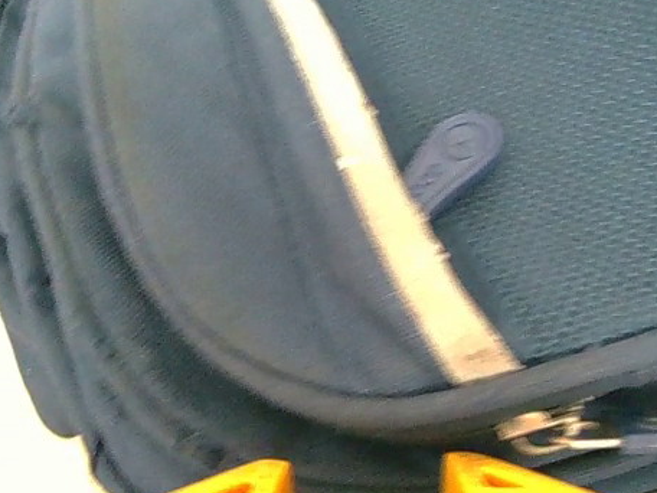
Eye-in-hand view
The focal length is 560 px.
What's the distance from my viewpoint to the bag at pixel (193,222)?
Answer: 109 mm
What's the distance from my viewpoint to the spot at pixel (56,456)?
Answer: 221 mm
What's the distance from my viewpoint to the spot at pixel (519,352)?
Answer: 83 mm
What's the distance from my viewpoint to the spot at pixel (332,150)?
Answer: 101 mm
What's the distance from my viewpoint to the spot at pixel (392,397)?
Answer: 88 mm
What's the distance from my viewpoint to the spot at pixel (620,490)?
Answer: 88 mm
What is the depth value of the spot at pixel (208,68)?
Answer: 122 mm
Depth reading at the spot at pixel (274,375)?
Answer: 95 mm
